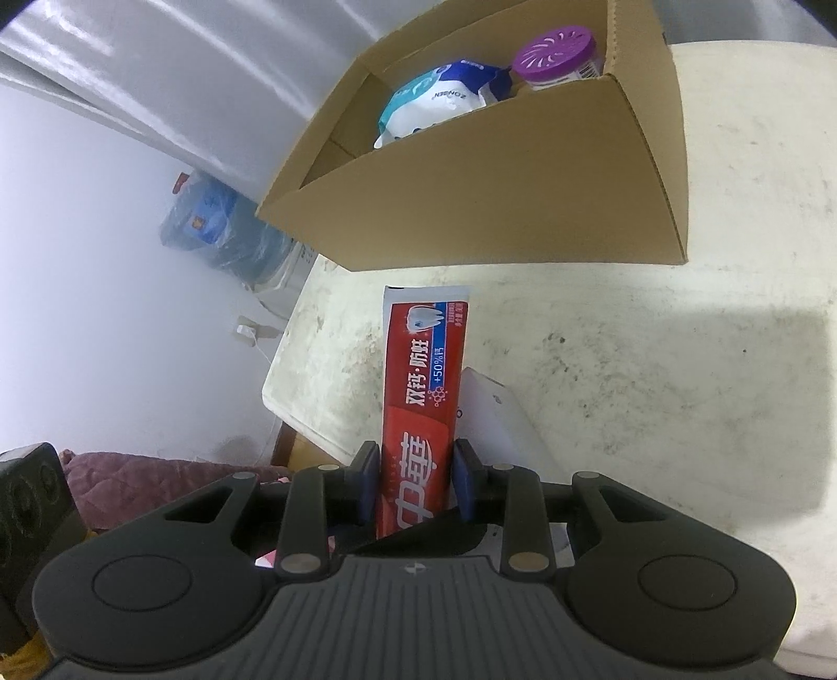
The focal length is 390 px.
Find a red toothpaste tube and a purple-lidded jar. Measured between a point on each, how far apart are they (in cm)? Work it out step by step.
Red toothpaste tube: at (422, 319), depth ≈ 11.9 cm
Purple-lidded jar: at (565, 55), depth ≈ 18.1 cm
Gap across the image ≈ 20.4 cm
Depth gap = 18.1 - 11.9 = 6.2 cm
Straight-line distance = √(gap across the image² + depth gap²) = √(20.4² + 6.2²) = 21.3 cm
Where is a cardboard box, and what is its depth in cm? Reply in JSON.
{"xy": [574, 171], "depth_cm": 12.5}
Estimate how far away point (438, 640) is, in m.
0.039
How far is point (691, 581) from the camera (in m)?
0.041
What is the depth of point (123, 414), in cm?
94.4
